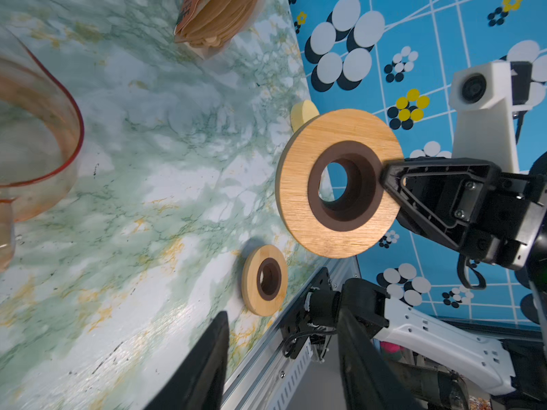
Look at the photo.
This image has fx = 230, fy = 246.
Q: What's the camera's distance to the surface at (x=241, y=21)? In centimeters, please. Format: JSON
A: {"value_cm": 32.0}
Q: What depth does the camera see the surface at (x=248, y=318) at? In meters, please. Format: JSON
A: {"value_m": 0.364}
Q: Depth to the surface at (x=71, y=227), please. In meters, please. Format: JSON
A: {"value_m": 0.213}
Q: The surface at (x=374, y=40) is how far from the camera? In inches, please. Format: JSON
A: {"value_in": 22.3}
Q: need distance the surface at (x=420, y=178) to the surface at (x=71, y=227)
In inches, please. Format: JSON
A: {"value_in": 12.0}
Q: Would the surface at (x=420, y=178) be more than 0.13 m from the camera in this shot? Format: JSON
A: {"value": true}
